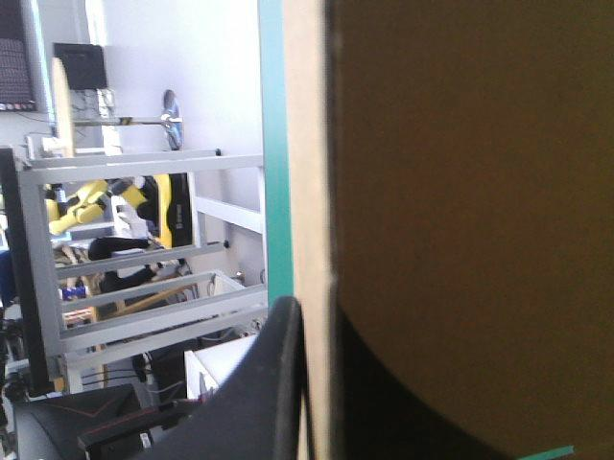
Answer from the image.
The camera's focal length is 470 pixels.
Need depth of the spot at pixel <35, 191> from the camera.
1.27 metres.
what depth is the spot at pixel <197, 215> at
3.06 metres.
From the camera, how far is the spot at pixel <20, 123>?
4.01 metres.
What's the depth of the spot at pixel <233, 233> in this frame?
2.78 metres.
